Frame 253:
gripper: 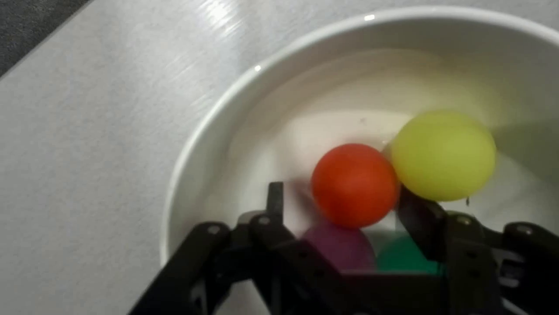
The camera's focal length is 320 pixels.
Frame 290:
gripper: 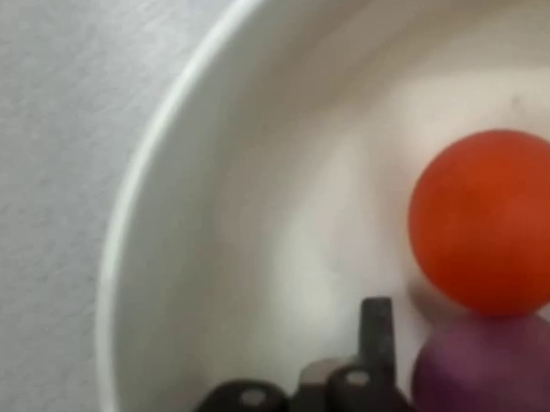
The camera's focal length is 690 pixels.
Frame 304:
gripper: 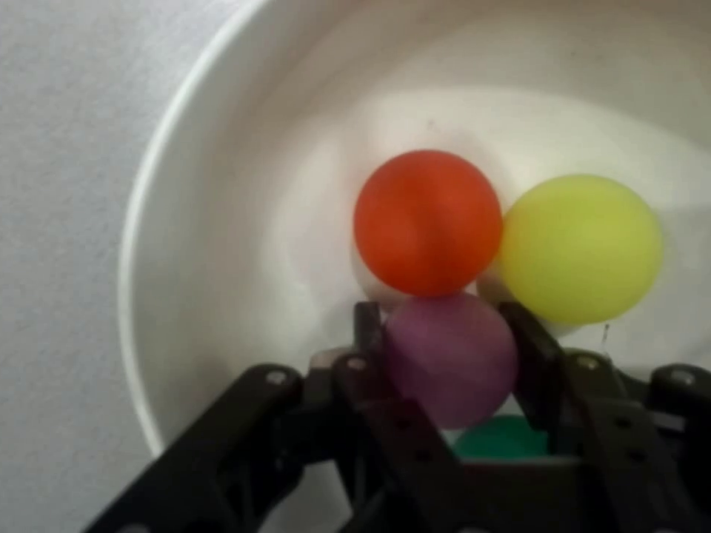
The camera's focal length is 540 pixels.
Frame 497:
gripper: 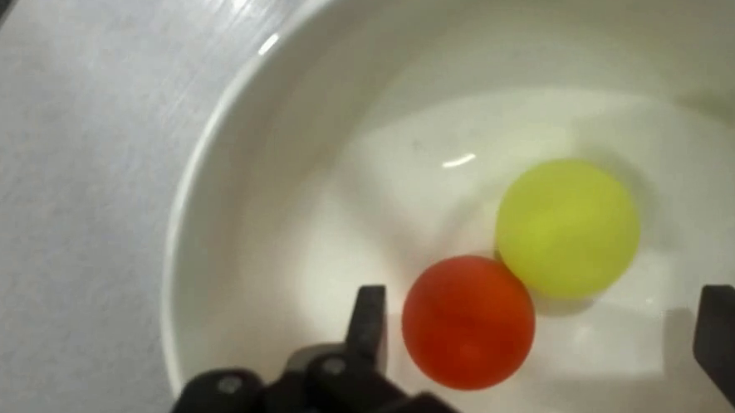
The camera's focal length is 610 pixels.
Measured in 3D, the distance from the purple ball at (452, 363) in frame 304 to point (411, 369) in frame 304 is 1.1 cm.
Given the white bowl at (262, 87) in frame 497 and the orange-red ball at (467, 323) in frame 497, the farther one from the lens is the orange-red ball.
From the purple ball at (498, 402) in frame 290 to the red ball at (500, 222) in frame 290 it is 4.0 cm.
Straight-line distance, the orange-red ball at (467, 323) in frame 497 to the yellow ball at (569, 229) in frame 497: 3.8 cm.
